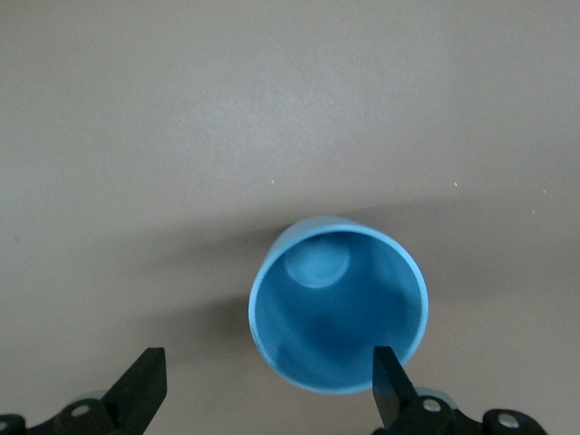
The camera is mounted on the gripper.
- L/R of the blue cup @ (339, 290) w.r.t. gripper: right
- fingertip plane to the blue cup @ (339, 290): 8.1 centimetres
